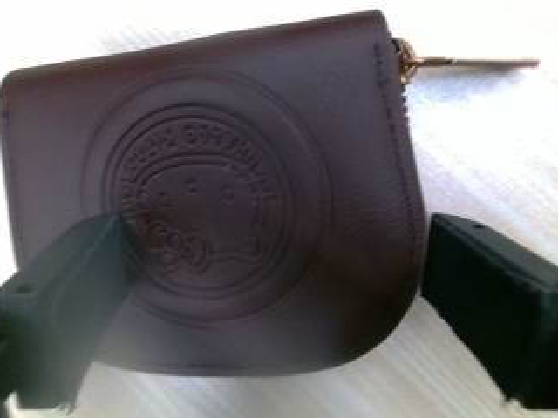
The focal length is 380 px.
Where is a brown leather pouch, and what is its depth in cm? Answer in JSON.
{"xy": [225, 134], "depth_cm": 8.8}
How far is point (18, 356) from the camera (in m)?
0.063
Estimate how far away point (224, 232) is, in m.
0.093
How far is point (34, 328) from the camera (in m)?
0.061
